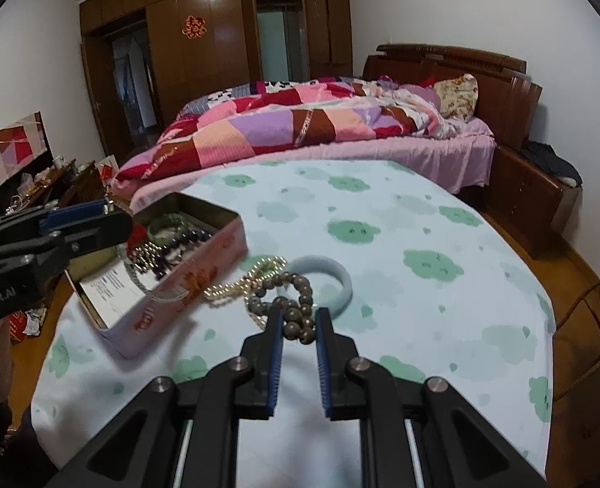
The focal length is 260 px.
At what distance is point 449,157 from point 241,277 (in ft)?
4.064

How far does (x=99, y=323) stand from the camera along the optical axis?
0.202 m

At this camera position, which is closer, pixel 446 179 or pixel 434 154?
pixel 434 154

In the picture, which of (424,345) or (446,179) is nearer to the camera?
(424,345)

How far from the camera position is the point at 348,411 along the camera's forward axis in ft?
0.212

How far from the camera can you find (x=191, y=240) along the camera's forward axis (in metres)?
0.288

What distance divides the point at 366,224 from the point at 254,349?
0.857ft

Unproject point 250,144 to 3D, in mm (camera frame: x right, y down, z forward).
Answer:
(-184, -375, 903)

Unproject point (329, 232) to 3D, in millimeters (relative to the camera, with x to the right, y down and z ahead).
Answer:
(36, -15, 316)

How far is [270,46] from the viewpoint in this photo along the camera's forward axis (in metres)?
3.014

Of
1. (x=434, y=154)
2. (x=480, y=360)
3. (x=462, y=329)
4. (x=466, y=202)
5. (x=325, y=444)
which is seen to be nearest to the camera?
(x=325, y=444)

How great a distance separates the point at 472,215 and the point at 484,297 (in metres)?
0.153

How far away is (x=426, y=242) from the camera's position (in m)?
0.284

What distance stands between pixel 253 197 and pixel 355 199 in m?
0.156

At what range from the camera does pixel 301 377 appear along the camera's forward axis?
0.179 metres

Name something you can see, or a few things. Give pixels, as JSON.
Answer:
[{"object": "bangle", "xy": [337, 282]}, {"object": "beads", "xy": [291, 299]}]

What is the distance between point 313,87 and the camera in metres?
1.228

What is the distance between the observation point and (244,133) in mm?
898
